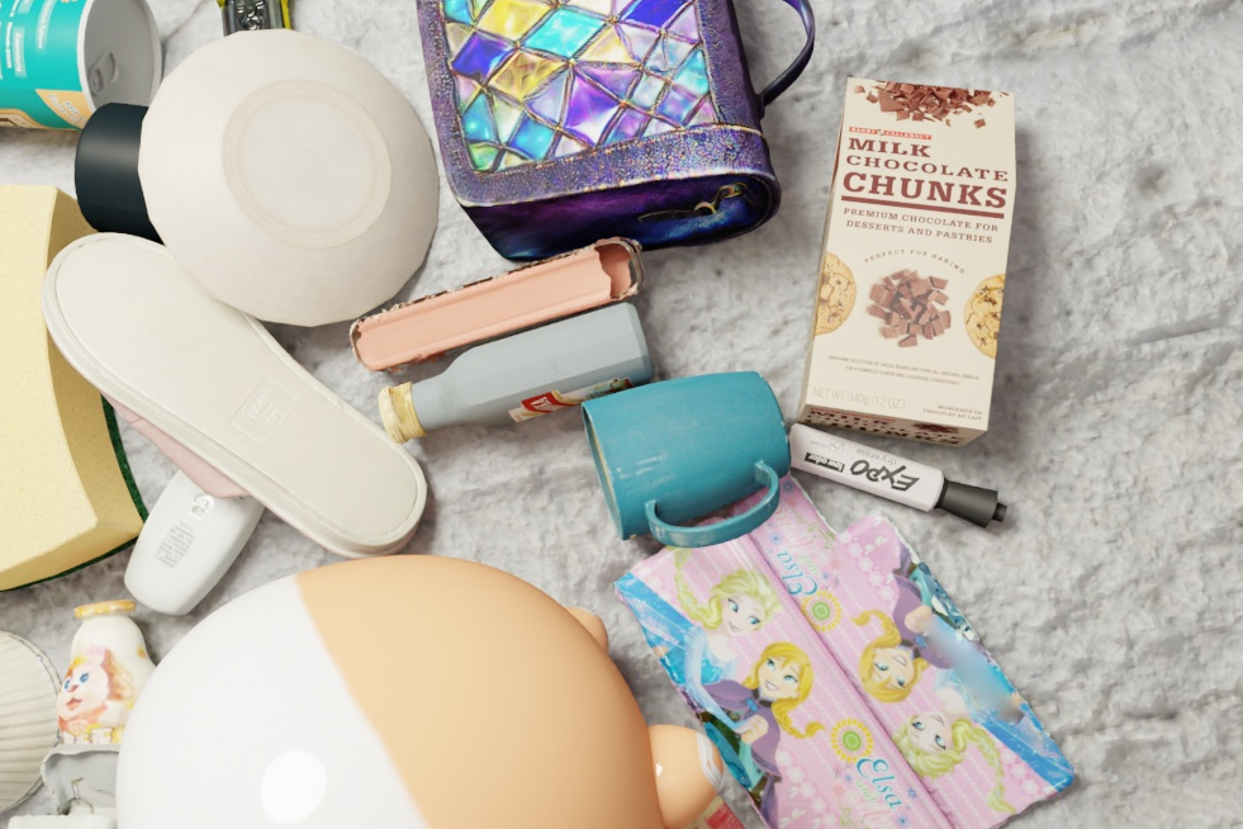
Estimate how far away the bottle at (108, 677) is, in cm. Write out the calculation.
Edges: (122, 599), (91, 758)
Actual size ≈ 9.8 cm
Size in pixels = √((122 − 91)² + (758 − 599)²) = 162 px
Focal length ≈ 1160 px
Distance = focal length × actual size ÷ size in pixels = 1160 × 9.8 ÷ 162 = 70.2 cm
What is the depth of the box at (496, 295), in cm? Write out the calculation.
Edges: (353, 351), (642, 262)
Actual size ≈ 18.2 cm
Size in pixels = √((642 − 353)² + (351 − 262)²) = 302 px
Distance = focal length × actual size ÷ size in pixels = 1160 × 18.2 ÷ 302 = 69.9 cm
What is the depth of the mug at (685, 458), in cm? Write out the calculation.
Edges: (593, 458), (790, 458)
Actual size ≈ 11.1 cm
Size in pixels = 790 − 593 = 197 px
Distance = focal length × actual size ÷ size in pixels = 1160 × 11.1 ÷ 197 = 65.4 cm
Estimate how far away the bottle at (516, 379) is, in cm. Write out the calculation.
Edges: (382, 419), (646, 338)
Actual size ≈ 16.5 cm
Size in pixels = √((646 − 382)² + (419 − 338)²) = 276 px
Distance = focal length × actual size ÷ size in pixels = 1160 × 16.5 ÷ 276 = 69.3 cm
